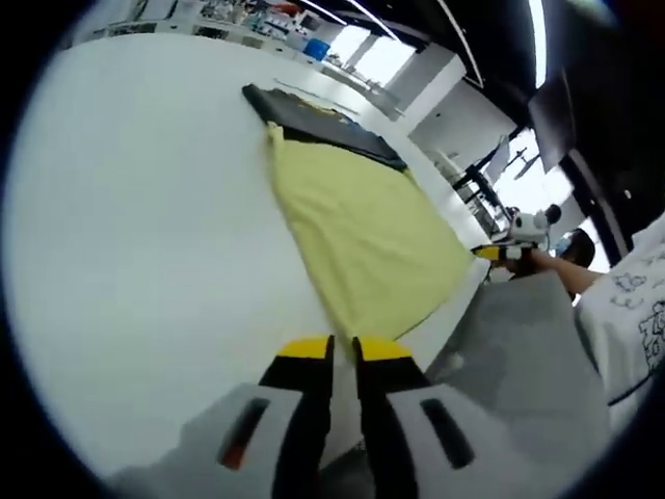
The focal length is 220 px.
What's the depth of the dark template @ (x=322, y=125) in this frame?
~32 centimeters.
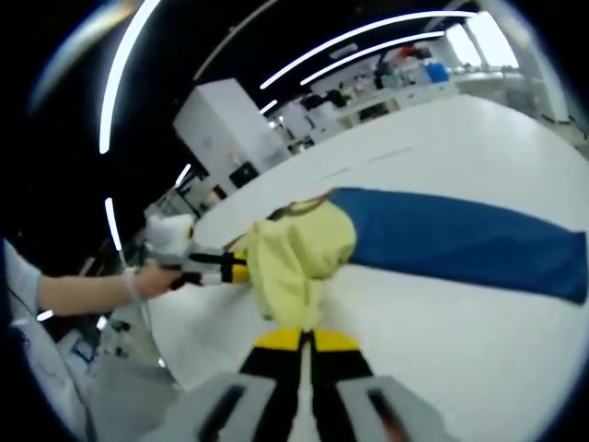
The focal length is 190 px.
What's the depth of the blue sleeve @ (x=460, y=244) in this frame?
~15 centimeters.
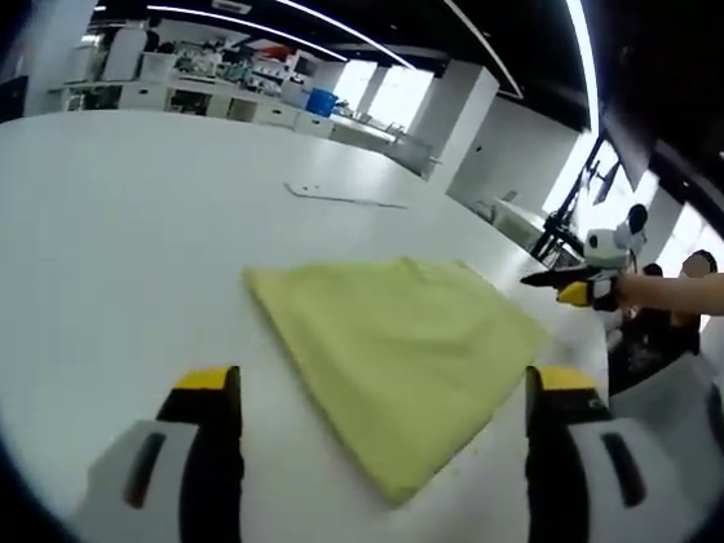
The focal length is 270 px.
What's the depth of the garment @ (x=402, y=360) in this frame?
~22 centimeters.
